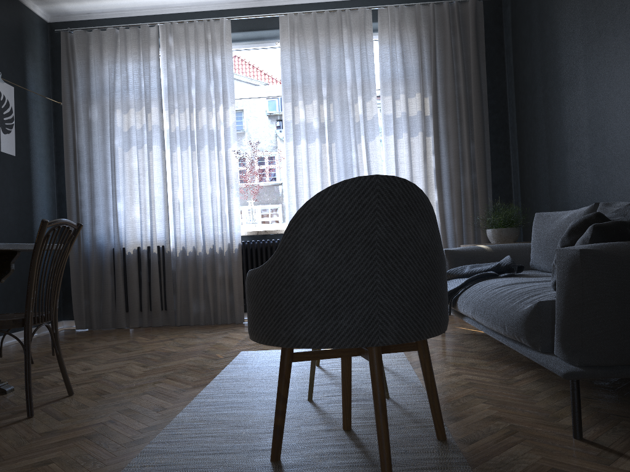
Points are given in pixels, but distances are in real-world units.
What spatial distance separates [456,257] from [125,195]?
3.04 meters

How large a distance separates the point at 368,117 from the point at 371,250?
3.61 m

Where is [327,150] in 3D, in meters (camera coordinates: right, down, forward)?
(0.11, -0.85, 4.91)

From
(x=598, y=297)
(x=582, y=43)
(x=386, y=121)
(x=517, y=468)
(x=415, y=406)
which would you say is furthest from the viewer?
(x=386, y=121)

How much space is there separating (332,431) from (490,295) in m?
1.11

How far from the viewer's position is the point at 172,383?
8.84 feet

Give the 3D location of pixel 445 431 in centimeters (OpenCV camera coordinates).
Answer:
(43, 62, 179)

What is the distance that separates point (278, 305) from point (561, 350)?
918 millimetres

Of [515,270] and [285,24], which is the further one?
[285,24]

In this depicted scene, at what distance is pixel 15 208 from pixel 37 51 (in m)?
1.55

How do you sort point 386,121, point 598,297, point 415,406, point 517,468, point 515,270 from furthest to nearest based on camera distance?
1. point 386,121
2. point 515,270
3. point 415,406
4. point 598,297
5. point 517,468

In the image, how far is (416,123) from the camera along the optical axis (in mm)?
4843

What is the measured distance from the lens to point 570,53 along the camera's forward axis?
3.65m

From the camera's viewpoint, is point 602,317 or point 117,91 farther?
point 117,91

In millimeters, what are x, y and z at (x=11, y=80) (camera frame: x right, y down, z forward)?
(-2561, -1387, 4610)

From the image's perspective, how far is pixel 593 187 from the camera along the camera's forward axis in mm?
3411

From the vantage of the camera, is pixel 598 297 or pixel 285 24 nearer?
pixel 598 297

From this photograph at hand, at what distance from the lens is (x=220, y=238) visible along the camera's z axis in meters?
4.95

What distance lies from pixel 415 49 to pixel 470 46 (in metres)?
0.48

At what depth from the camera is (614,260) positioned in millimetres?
1595

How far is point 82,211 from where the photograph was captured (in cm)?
507

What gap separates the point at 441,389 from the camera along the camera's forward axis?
2.34 meters

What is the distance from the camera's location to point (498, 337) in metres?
2.32
